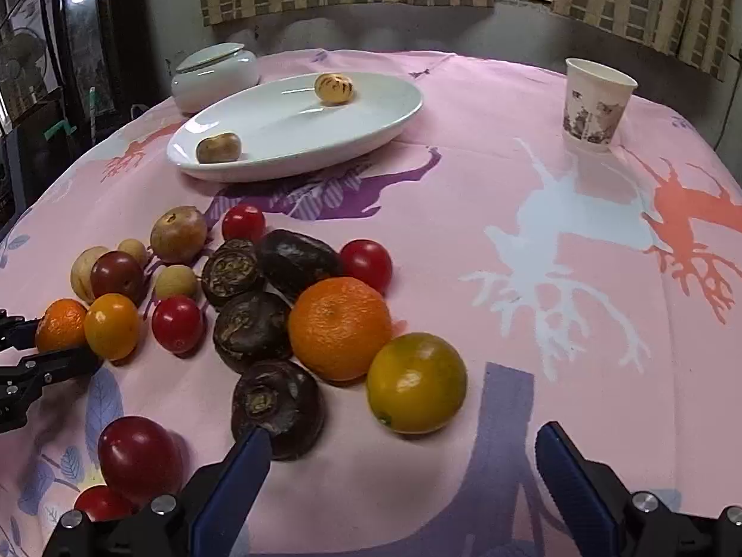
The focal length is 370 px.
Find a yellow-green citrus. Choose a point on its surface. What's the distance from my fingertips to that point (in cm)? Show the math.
Where the fingertips would meet: pixel (408, 429), depth ≈ 12.9 cm
Yellow-green citrus: pixel (416, 383), depth ≈ 12.8 cm
Ahead = object depth − fingertip depth = 12.8 − 12.9 = -0.1 cm
Right of the fingertips ≈ 0.3 cm
Down from the fingertips ≈ -1.7 cm
Straight-line distance = √(ahead² + right² + down²) = √((-0.1)² + 0.3² + (-1.7)²) = 1.7 cm
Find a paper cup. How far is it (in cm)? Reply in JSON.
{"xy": [596, 101], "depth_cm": 25.6}
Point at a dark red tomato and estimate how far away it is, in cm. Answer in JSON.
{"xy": [138, 458], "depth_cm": 11.0}
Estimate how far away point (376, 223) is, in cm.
22.9
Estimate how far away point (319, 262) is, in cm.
16.4
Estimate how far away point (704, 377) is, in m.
0.15
